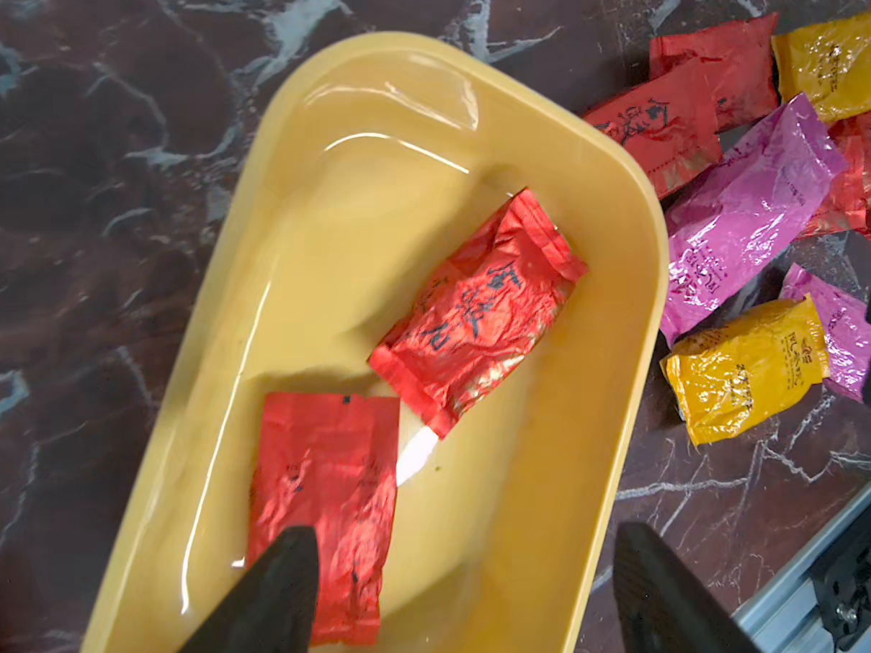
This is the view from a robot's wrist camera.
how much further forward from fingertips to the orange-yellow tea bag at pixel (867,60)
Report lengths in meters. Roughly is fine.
Approx. 0.26 meters.

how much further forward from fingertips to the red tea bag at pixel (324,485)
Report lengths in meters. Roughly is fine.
Approx. 0.07 meters.

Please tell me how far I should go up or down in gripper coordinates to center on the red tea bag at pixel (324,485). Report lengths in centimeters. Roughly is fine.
7 centimeters down.

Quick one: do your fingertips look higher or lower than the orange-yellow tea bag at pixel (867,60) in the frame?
Lower.

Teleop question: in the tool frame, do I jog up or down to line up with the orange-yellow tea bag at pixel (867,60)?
Up.

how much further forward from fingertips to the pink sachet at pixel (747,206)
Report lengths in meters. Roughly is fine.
Approx. 0.18 meters.

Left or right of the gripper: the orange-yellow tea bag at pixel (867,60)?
Right.

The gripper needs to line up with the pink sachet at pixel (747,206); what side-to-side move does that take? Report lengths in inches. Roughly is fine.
6 inches right.

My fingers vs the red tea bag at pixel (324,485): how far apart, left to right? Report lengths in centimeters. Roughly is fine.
5 centimeters left.

